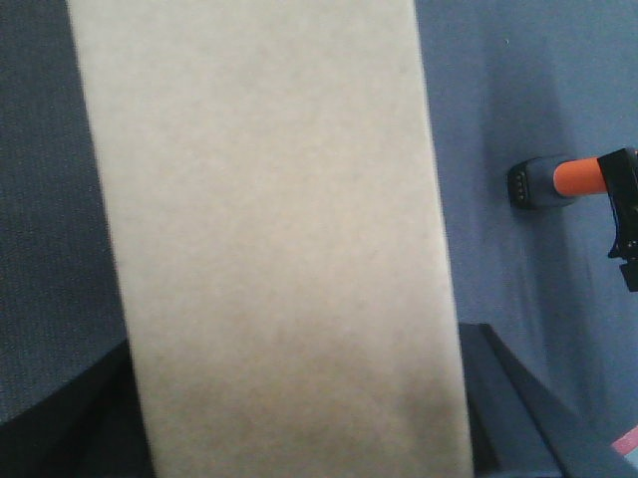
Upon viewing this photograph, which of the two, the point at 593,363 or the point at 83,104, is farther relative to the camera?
the point at 593,363

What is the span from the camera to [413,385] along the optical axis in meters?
0.074

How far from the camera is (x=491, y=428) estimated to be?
0.226 feet

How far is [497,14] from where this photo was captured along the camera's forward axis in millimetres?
457

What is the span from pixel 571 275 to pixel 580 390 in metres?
0.117

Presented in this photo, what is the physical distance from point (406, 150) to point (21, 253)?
0.762 ft

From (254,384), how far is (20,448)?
31mm

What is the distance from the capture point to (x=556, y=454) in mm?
62

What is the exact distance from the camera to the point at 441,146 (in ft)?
1.320

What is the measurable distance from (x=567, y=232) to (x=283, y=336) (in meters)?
0.503

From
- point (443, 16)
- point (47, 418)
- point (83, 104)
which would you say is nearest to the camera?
point (47, 418)

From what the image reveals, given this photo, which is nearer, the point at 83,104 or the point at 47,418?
the point at 47,418

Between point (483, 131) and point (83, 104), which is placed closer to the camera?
point (83, 104)

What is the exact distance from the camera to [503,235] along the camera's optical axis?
0.449 meters

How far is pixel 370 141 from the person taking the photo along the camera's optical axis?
0.242ft

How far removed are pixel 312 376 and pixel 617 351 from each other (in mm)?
589

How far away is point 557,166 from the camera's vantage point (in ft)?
1.490

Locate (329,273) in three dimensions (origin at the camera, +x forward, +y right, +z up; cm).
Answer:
(7.4, 0.3, -0.8)

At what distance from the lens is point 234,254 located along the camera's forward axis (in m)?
0.073

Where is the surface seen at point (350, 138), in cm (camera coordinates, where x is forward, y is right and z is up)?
(7.3, 0.6, 1.2)

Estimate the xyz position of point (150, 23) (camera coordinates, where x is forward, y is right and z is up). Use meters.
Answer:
(0.072, -0.023, 0.028)

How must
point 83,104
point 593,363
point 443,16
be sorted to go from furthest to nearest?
point 593,363, point 443,16, point 83,104

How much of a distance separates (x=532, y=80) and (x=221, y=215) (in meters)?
0.485
